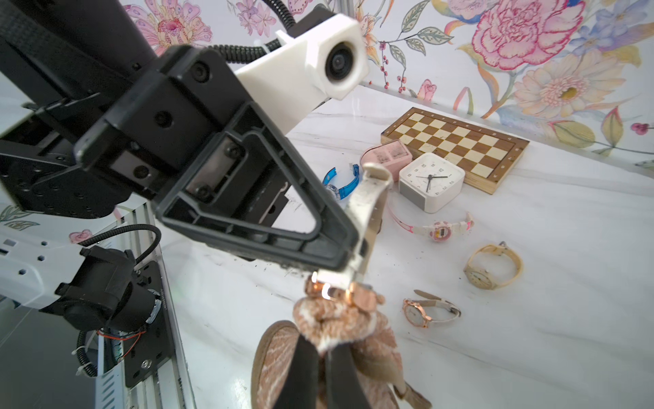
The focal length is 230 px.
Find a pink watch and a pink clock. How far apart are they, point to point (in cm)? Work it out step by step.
Pink watch: pixel (438, 230), depth ≈ 35.6 cm
Pink clock: pixel (387, 155), depth ≈ 44.0 cm
Gap in the image plane ≈ 13.4 cm
Depth gap = 44.0 - 35.6 = 8.4 cm
Distance = √(gap in the image plane² + depth gap²) = √(13.4² + 8.4²) = 15.8 cm
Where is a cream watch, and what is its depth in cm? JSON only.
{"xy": [492, 266], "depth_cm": 32.5}
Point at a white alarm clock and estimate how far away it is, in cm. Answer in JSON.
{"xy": [430, 180], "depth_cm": 40.5}
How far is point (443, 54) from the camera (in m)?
0.555
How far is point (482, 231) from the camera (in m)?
0.360
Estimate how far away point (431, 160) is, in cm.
43.0
